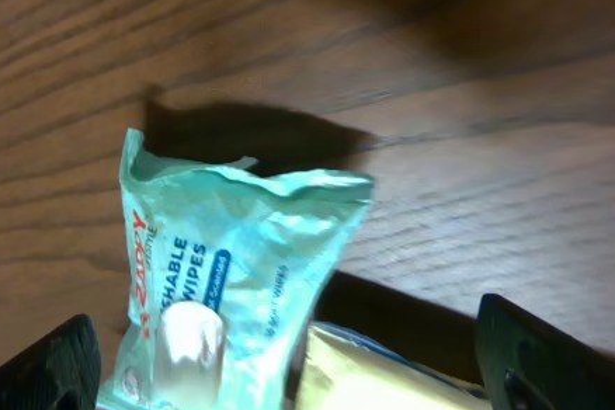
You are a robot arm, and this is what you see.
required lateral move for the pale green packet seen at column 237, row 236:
left
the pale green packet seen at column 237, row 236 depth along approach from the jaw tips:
0.04 m
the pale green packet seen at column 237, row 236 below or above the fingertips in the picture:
above
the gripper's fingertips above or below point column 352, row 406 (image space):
above
